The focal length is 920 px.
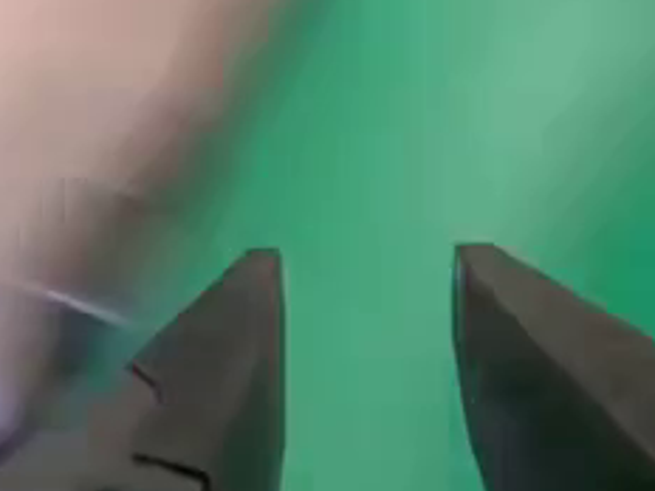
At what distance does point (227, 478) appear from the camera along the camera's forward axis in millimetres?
66

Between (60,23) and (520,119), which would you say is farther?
(520,119)

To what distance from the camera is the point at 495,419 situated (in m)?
0.09

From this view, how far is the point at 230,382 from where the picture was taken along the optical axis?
2.83 inches

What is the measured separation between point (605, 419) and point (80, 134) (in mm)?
342

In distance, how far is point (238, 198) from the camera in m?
0.39

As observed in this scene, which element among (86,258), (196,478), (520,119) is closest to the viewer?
(196,478)

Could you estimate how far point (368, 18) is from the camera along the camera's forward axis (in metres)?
0.47

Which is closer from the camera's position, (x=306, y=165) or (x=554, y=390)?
(x=554, y=390)

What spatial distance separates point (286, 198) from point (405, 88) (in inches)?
3.84

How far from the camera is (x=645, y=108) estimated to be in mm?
504

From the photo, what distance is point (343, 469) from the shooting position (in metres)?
0.35

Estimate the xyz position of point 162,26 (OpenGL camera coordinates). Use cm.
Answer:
(-7.9, 10.5, -42.6)

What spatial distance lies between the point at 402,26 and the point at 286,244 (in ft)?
0.51

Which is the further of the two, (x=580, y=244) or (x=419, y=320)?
(x=580, y=244)

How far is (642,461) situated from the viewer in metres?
0.07

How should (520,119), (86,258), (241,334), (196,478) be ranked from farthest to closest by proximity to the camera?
(520,119) → (86,258) → (241,334) → (196,478)

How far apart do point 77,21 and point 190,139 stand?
8.1 cm

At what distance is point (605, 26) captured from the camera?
0.53 metres

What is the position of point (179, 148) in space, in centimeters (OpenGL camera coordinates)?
(-6.5, 4.3, -39.6)

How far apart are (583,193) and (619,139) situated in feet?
0.16

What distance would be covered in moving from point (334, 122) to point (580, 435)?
36.6cm

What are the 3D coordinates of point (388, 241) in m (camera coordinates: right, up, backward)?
(0.026, 0.003, -0.408)
